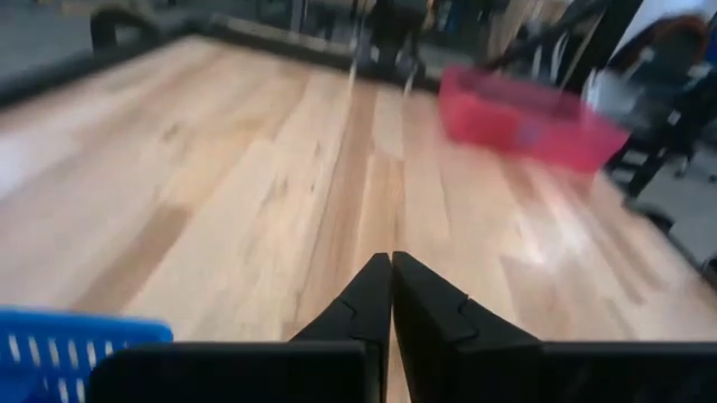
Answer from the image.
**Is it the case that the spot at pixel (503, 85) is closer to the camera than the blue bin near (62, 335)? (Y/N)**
N

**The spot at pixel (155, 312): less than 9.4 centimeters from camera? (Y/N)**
N

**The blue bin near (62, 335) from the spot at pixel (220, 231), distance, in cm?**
~14.4 centimeters

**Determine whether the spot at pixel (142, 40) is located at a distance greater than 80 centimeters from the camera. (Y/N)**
N

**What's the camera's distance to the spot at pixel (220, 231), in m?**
~0.287 meters

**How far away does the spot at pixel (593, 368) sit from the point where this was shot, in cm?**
~3.5 centimeters

